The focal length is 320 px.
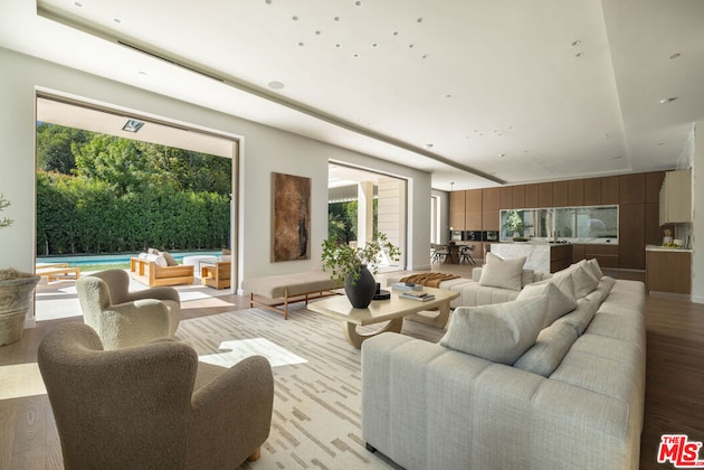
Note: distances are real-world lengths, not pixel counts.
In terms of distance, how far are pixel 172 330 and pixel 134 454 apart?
92.9 inches

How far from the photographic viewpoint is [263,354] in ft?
9.96

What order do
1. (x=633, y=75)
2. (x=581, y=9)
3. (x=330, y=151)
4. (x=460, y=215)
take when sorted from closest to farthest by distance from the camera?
(x=581, y=9), (x=633, y=75), (x=330, y=151), (x=460, y=215)

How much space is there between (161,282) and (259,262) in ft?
7.79

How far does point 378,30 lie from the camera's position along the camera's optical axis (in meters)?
3.22

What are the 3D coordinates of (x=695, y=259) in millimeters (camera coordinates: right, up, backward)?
(5850, -409, -5421)

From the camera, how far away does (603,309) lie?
2421 millimetres

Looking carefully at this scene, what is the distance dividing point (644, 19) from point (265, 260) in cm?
581

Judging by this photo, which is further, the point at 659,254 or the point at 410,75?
the point at 659,254

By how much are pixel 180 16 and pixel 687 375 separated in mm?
5455

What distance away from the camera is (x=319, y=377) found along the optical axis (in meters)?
2.58

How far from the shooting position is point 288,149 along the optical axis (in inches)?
254

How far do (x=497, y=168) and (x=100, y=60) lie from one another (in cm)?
952

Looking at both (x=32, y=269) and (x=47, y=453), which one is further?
(x=32, y=269)

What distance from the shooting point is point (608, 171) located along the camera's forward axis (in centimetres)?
995

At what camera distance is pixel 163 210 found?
1152 centimetres

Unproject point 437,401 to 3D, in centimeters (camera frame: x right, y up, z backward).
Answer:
(36, -71, -137)

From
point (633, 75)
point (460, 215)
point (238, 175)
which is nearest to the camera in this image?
point (633, 75)

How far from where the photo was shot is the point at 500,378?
1270mm

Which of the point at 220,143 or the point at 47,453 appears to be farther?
the point at 220,143

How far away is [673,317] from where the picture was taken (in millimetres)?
4420

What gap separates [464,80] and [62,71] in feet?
16.5

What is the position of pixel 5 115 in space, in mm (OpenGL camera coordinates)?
(-3828, 1313, -3564)
